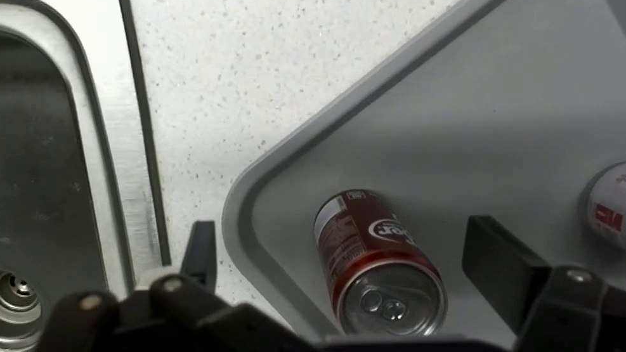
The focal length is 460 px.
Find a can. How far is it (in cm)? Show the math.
Pixel: (619, 207)
Opposite edges: (620, 163), (620, 247)
Span in pixels = 247 − 163 = 84 px
True span ≈ 5.5 cm
Depth = focal length × true span ÷ span in pixels = 460 × 5.5 ÷ 84 = 30.1 cm
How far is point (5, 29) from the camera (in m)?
0.298
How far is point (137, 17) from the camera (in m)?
0.289
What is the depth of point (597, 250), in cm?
33.4
